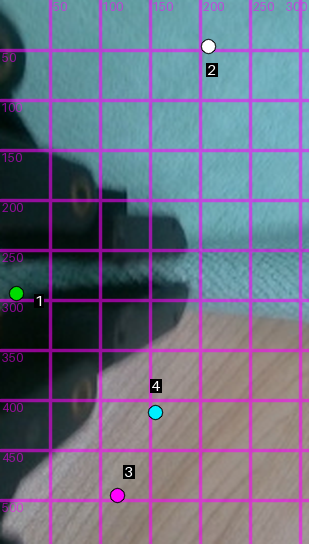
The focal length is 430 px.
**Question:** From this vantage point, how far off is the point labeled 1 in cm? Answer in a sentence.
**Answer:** From where the picture was taken, the point labeled 1 is about 8.9cm away.

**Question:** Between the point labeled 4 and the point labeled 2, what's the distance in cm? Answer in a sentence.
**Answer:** distance from the point labeled 4 to the point labeled 2 is roughly 9.9cm

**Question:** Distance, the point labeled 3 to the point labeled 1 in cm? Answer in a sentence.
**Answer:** The estimated distance from the point labeled 1 to the point labeled 3 is 6.4cm.

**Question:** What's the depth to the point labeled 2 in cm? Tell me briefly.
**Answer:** The point labeled 2 is at a depth of 10.8cm.

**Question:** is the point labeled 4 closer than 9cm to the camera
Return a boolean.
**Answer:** False

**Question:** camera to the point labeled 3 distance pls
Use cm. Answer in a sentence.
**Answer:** The distance from the camera to the point labeled 3 is 11.8cm.

